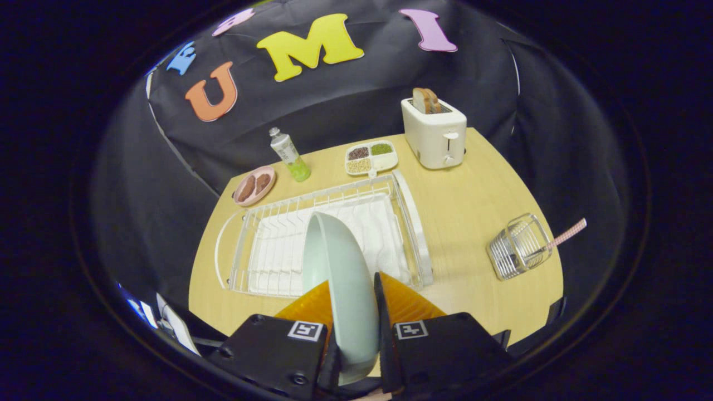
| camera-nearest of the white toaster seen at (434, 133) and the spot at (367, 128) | white toaster seen at (434, 133) |
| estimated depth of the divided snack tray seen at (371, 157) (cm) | 57.0 |
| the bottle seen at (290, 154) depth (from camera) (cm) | 48.7 |
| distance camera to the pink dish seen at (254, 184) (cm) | 62.6 |
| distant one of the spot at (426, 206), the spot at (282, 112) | spot at (282, 112) |
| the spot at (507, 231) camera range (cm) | 23.3 |
